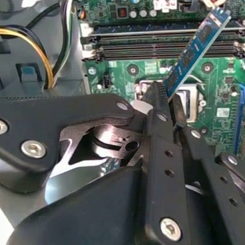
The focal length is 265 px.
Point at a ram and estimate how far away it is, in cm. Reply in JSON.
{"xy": [196, 50], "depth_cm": 15.8}
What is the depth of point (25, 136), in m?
0.077
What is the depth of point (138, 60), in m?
0.264
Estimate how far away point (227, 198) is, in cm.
8.7
